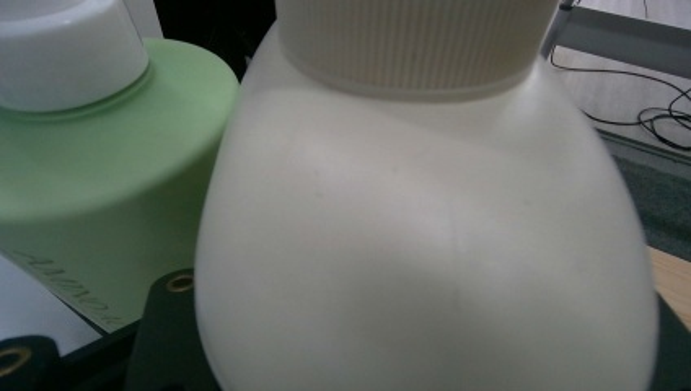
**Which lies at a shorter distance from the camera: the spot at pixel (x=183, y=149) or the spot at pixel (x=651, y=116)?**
the spot at pixel (x=183, y=149)

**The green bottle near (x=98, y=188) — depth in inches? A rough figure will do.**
3 in

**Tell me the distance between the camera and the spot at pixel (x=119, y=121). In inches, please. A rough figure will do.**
3 in

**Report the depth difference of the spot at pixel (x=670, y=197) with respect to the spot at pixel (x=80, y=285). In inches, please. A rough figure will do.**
42 in

